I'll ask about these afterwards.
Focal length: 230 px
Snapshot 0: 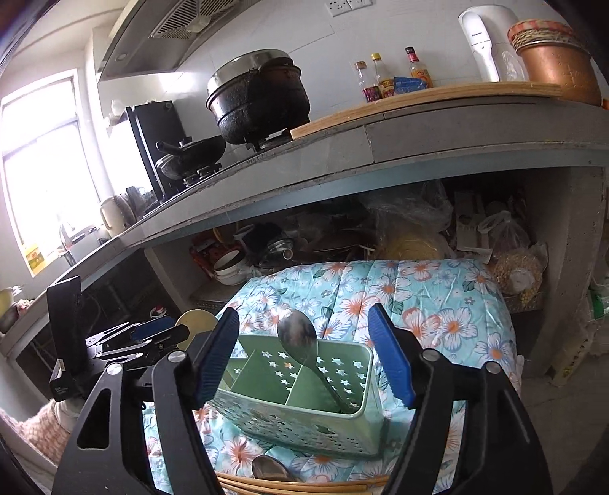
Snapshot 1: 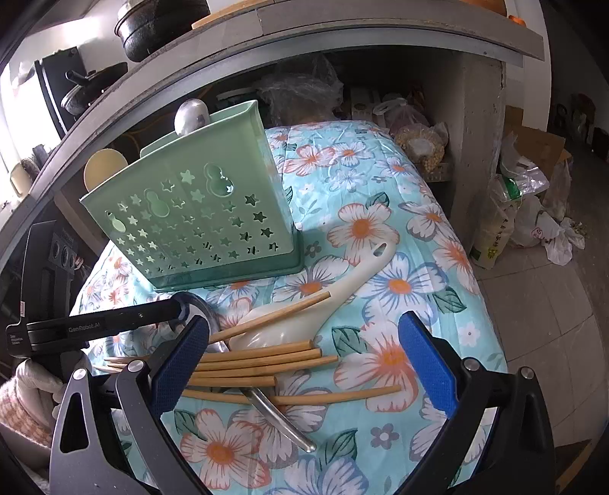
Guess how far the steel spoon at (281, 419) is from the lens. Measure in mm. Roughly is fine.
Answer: I'd estimate 122 millimetres.
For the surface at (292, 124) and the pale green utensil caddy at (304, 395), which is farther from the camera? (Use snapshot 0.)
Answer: Probably the surface at (292, 124).
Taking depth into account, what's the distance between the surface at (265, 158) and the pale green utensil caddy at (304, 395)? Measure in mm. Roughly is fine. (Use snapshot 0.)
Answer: Straight line: 351 millimetres.
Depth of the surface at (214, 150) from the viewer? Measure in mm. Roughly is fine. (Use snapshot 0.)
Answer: Its depth is about 795 millimetres.
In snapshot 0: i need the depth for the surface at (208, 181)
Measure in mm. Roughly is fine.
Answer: Roughly 454 millimetres.
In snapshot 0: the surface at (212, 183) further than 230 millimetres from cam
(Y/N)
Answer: Y.
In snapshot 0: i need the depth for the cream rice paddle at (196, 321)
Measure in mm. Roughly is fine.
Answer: Roughly 232 millimetres from the viewpoint.
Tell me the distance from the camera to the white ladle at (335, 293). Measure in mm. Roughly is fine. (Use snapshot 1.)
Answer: The depth is 180 millimetres.
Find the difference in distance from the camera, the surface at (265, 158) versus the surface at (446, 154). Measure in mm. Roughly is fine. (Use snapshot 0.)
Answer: The surface at (265, 158) is 122 millimetres farther back.
